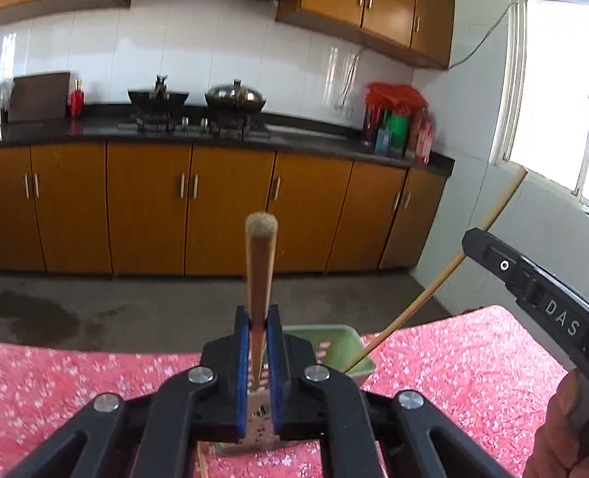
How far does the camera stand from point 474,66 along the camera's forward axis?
1440mm

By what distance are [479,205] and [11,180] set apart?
7.987 ft

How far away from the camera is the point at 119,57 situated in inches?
50.72

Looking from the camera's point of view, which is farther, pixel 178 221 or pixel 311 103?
pixel 311 103

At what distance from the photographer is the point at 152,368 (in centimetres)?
33.6

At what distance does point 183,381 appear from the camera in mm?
69

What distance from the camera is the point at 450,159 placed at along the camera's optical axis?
172.2 centimetres

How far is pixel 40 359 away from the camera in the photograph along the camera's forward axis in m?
0.272

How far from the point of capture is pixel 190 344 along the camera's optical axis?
114.5 centimetres

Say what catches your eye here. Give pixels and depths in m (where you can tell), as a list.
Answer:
- pale green holder [333,351]: 0.279 m
- red floral tablecloth [35,403]: 0.219 m
- wooden chopstick [259,275]

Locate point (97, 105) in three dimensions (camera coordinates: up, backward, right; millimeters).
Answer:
(782, -1357, -1100)

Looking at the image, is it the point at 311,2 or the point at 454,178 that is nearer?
the point at 311,2

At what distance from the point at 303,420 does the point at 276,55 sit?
1933 mm

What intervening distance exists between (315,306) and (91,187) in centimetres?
122.6

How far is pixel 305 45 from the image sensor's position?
163.7cm

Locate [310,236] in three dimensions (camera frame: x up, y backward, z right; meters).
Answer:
(0.016, -1.602, 0.085)

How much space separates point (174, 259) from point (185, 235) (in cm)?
14.6

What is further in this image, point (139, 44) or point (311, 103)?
point (311, 103)
